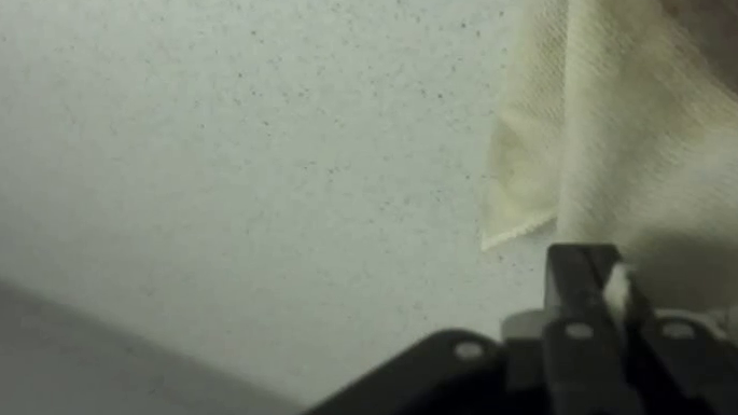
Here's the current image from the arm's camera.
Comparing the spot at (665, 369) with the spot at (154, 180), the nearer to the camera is the spot at (665, 369).
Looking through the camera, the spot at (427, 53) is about 33.2cm away.
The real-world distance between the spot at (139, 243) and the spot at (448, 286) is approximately 24.2cm.
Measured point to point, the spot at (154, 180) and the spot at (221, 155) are 7.2cm apart.
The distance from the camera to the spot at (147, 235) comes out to 55.1cm.
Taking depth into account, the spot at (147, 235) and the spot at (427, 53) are 29.2cm apart.
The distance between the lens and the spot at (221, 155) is 45.1cm.
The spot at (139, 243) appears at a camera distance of 56.3cm.
